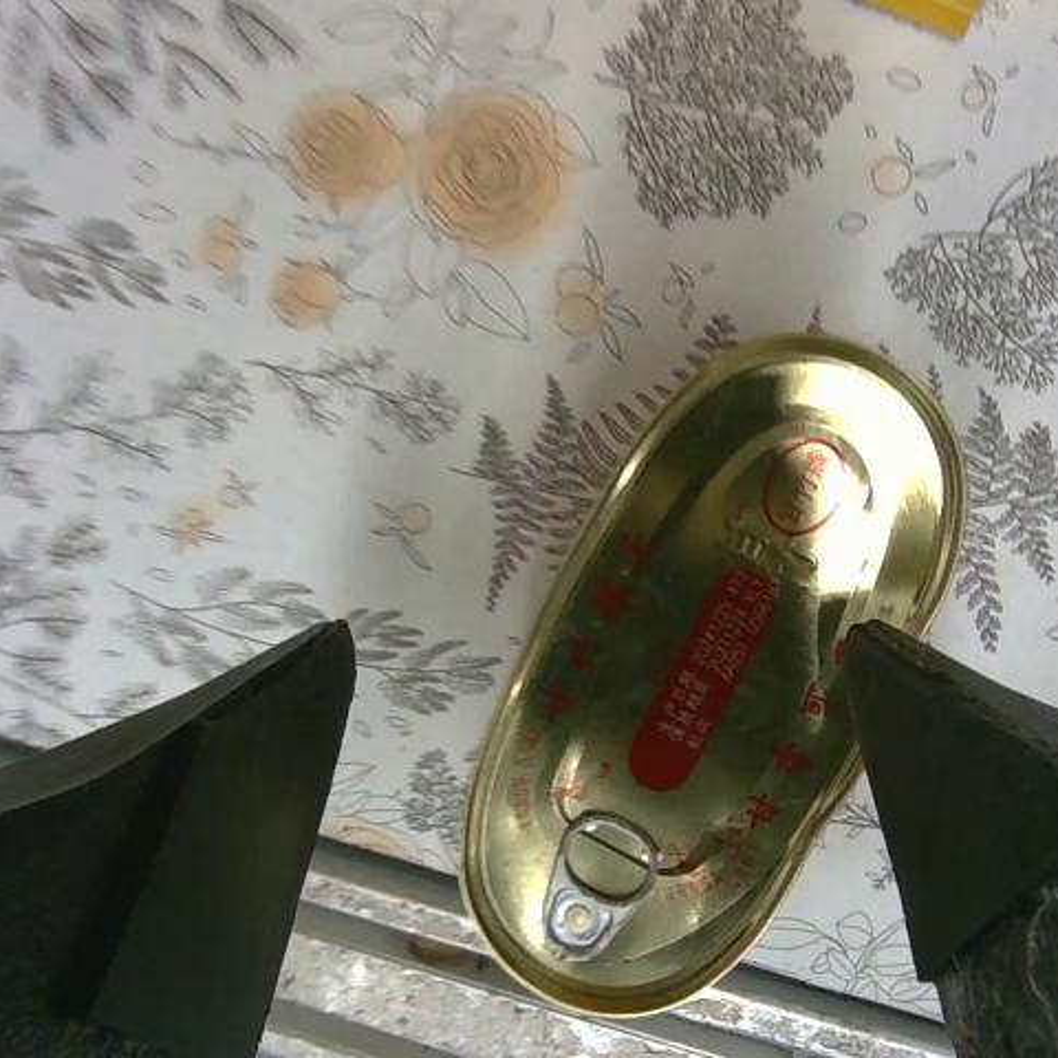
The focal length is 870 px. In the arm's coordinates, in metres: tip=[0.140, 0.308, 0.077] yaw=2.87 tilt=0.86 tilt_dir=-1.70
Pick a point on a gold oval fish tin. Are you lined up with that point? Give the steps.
Gold oval fish tin: pixel (668, 759)
Going straight down, the gripper lands at: (624, 628)
Gap right in the image ≈ 0.009 m
Gap up in the image ≈ -0.028 m
Image right, in the arm's axes = (cos(yaw), sin(yaw)) = (cos(2.87), sin(2.87)) = (-0.963, 0.268)
Image up, in the arm's axes = (-sin(yaw), cos(yaw)) = (-0.268, -0.963)
Move = gap right * image right + gap up * image up = 0.009 * (-0.963, 0.268) + (-0.028) * (-0.268, -0.963) = (-0.001, 0.029) m
New position = tip + move = (0.140, 0.308) + (-0.001, 0.029) = (0.139, 0.337) m
Distance to move = sqrt((-0.001)^2 + 0.029^2) = 0.029 m
Lined up (within 0.02 m)? 0.029 >= 0.02, so no
